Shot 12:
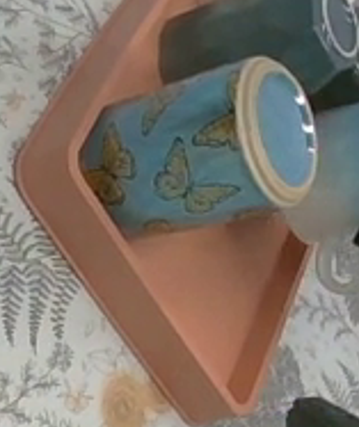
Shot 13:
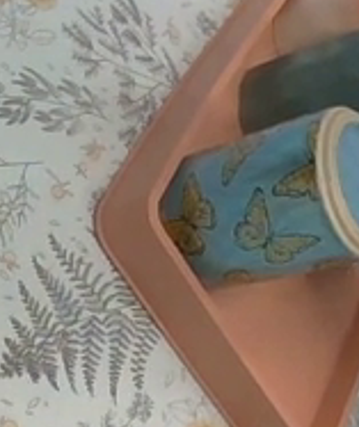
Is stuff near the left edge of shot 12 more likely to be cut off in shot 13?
No

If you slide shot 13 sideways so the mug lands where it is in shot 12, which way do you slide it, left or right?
Left

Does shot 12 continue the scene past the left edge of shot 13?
No

